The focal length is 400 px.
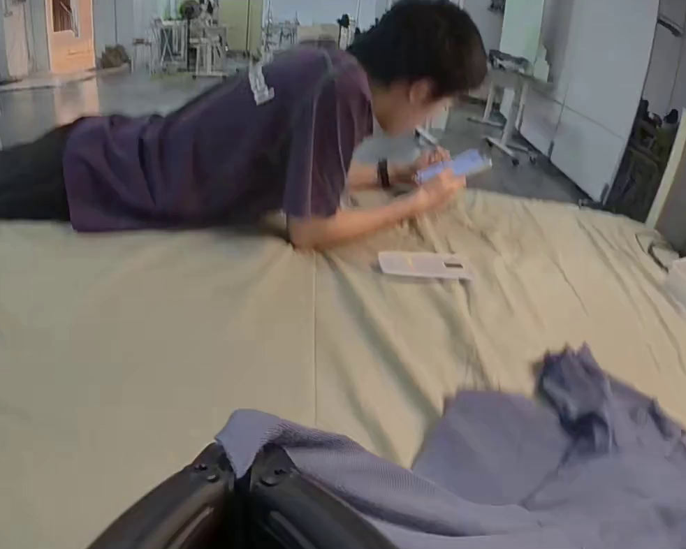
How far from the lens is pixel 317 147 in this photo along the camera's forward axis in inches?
21.29

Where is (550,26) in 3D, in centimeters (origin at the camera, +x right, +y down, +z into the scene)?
(217.1, -237.0, 313.9)

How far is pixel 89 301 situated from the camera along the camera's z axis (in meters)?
0.423

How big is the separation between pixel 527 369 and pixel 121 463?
0.461m

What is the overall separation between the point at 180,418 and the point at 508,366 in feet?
1.241

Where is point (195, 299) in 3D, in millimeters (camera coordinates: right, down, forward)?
(-181, 32, 466)

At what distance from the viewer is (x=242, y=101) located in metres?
0.525

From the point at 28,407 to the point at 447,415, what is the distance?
416mm

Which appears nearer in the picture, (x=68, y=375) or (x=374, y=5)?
(x=68, y=375)

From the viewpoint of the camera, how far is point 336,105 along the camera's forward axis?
1.678 ft

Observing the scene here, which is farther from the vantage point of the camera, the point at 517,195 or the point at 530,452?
the point at 517,195

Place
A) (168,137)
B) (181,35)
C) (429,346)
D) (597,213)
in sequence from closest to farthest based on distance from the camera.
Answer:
(429,346) → (168,137) → (597,213) → (181,35)

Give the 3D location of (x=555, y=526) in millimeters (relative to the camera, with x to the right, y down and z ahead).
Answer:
(209, 225, 291)

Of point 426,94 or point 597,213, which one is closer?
point 426,94

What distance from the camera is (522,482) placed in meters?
0.330

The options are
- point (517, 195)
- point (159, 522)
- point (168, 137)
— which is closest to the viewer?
point (159, 522)

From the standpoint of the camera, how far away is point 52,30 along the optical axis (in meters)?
4.659

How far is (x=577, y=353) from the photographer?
477 mm

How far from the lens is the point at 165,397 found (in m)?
0.340

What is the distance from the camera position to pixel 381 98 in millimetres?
610

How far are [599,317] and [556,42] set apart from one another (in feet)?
12.195

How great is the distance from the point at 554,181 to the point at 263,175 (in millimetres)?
3046

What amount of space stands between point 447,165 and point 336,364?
520mm
